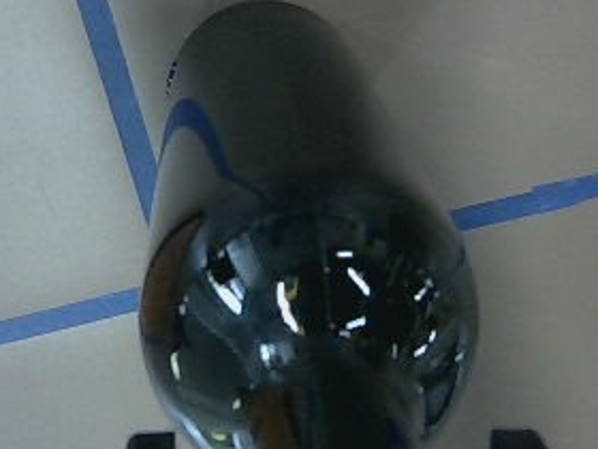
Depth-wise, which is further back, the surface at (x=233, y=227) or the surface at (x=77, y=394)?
the surface at (x=77, y=394)
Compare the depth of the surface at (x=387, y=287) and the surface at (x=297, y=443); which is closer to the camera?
the surface at (x=297, y=443)
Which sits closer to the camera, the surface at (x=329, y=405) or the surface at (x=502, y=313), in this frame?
the surface at (x=329, y=405)
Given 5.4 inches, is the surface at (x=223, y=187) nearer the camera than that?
no
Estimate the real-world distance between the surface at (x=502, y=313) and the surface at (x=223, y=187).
8.5 inches
